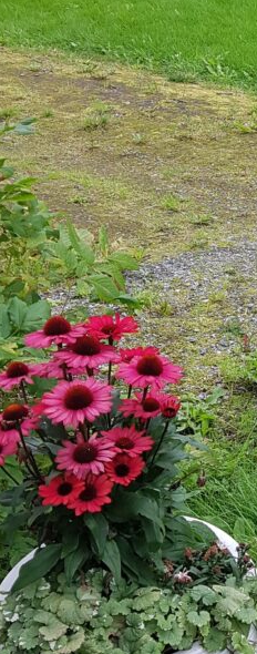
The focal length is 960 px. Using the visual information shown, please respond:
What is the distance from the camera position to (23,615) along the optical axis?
62.8 inches

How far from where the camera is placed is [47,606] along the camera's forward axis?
62.2 inches

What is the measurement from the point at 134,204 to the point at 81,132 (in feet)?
3.66

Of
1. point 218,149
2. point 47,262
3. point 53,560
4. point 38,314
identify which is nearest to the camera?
point 53,560

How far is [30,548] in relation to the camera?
6.12ft

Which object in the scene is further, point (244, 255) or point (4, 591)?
point (244, 255)

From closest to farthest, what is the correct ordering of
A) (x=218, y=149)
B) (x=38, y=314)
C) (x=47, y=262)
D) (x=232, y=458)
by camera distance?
1. (x=38, y=314)
2. (x=232, y=458)
3. (x=47, y=262)
4. (x=218, y=149)

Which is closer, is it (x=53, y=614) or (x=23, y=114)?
(x=53, y=614)

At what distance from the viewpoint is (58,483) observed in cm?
148

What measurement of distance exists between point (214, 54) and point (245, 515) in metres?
4.87

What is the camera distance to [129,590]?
161 centimetres

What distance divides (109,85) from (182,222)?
2218 millimetres

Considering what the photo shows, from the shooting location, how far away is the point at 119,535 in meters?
1.61

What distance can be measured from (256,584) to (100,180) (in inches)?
132

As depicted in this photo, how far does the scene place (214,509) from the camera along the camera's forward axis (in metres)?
2.38

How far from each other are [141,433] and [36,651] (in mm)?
385

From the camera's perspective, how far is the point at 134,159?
5.05 metres

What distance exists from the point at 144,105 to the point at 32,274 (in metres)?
2.51

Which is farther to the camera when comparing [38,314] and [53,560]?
[38,314]

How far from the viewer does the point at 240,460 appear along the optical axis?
261 cm

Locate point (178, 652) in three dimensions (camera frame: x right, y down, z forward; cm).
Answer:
(8, 53, 157)

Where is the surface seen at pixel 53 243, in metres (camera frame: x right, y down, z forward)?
(-0.17, -0.19, 2.20)

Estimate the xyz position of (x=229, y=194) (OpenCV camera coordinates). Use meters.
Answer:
(0.49, -0.64, 4.57)
